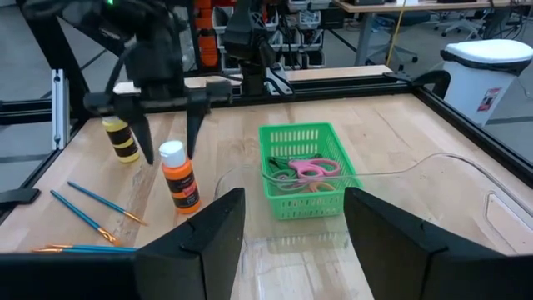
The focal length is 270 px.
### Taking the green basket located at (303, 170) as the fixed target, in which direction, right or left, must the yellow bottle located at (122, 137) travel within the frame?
right

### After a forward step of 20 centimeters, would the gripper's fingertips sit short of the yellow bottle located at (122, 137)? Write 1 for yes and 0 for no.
1

